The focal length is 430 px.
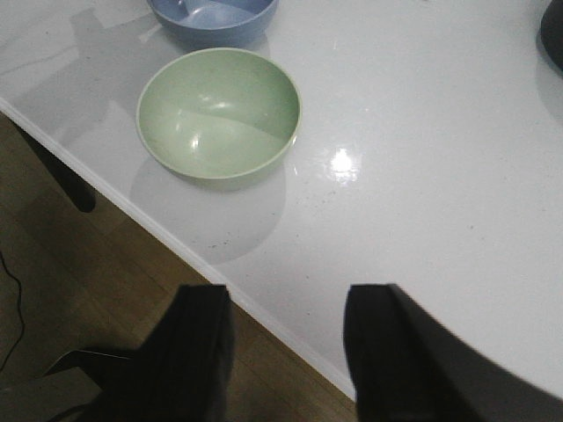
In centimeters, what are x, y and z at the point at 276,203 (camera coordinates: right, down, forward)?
(-0.2, 0.2, 38.0)

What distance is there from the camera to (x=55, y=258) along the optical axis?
1178mm

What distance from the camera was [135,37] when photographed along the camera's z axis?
1.545ft

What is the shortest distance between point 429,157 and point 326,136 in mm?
97

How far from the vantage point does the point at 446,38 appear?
47.9 cm

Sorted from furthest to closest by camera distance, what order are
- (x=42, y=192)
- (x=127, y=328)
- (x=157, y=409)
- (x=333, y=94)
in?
1. (x=42, y=192)
2. (x=127, y=328)
3. (x=333, y=94)
4. (x=157, y=409)

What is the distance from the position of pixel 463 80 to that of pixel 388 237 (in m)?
0.20

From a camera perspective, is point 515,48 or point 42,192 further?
point 42,192

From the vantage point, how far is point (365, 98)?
43.7cm

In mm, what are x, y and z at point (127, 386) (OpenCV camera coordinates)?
(-27, 33, 77)

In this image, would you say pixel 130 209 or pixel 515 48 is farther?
pixel 515 48

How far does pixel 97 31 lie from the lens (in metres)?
0.47

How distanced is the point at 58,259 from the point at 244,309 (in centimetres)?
101.4

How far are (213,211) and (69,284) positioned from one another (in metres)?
0.94

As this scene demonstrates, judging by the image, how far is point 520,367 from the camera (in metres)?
0.32

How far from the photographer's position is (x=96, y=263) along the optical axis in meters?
1.17

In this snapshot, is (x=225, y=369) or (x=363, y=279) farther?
(x=363, y=279)

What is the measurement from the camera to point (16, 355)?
106.3 cm

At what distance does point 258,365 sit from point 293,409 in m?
0.13

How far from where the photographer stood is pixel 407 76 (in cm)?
45.2

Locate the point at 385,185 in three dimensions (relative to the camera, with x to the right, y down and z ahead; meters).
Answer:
(0.096, -0.014, 0.390)

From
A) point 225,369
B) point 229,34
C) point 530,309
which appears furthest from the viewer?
point 229,34

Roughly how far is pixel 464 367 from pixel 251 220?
0.30 meters
